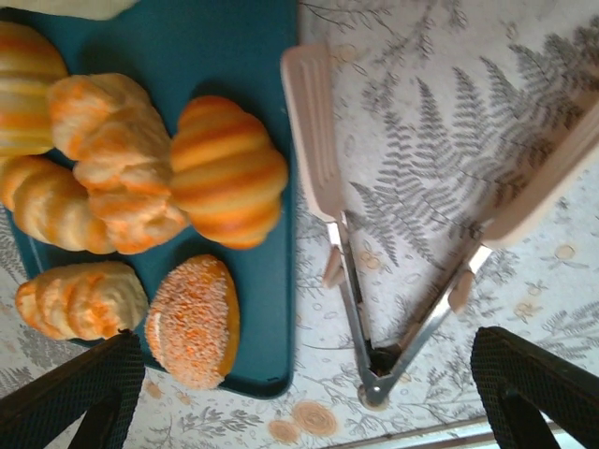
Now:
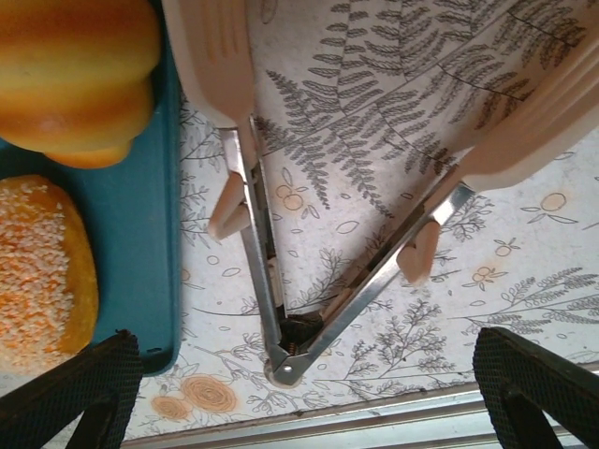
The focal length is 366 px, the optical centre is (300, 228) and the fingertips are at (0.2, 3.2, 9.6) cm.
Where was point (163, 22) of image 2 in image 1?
[289, 164]
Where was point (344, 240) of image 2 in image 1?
[411, 288]
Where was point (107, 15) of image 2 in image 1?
[265, 169]
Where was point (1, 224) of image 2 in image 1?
[194, 285]
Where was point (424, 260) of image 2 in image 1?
[462, 298]
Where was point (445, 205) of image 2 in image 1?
[473, 260]
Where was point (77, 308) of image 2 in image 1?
[229, 341]
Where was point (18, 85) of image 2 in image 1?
[223, 210]
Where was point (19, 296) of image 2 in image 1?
[202, 331]
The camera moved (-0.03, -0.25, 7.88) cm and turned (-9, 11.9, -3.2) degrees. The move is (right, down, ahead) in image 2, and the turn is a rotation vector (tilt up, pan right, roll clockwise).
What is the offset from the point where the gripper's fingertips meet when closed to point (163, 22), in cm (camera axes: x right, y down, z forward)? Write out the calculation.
Match in image 1: (289, 164)
Lens distortion: small
Without the rotation = (289, 164) rotated by (9, -11.9, 3.2) degrees = (215, 97)
Disparity in y = 97 − 22 = 75 px
Pixels from centre = 97 − 228 = -131 px
Depth = (focal length × move down − pixels from centre × move ahead) / disparity = (366 × (-0.25) − (-131) × 7.88) / 75 = (-91.5 − (-1032.28)) / 75 = 940.78 / 75 = 12.5 cm
Right of the camera = (x − centre x) × depth / focal length = (163 − 300) × 12.5 / 366 = -4.7 cm
Down from the camera = (y − centre y) × depth / focal length = (22 − 228) × 12.5 / 366 = -7.0 cm
From the fingertips = (right, down, depth) − fingertips = (-4.7, -7.0, 12.5) − (0.2, 3.2, 9.6) = (-4.9, -10.2, 2.9) cm
Would the fingertips close on that exact spot? no
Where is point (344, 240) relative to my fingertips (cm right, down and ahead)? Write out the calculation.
Match in image 1: (411, 288)
Lens distortion: small
Without the rotation = (411, 288) rotated by (9, -11.9, 3.2) degrees = (329, 232)
Disparity in x = 329 − 344 = -15 px
Pixels from centre = 329 − 300 = 29 px
Depth = (focal length × move right − pixels from centre × move ahead) / disparity = (366 × (-0.03) − 29 × 7.88) / (-15) = (-10.98 − 228.52) / (-15) = -239.5 / (-15) = 16.0 cm
Right of the camera = (x − centre x) × depth / focal length = (344 − 300) × 16.0 / 366 = 1.9 cm
Down from the camera = (y − centre y) × depth / focal length = (240 − 228) × 16.0 / 366 = 0.5 cm
From the fingertips = (right, down, depth) − fingertips = (1.9, 0.5, 16.0) − (0.2, 3.2, 9.6) = (1.7, -2.7, 6.4) cm
Would the fingertips close on that exact spot? no
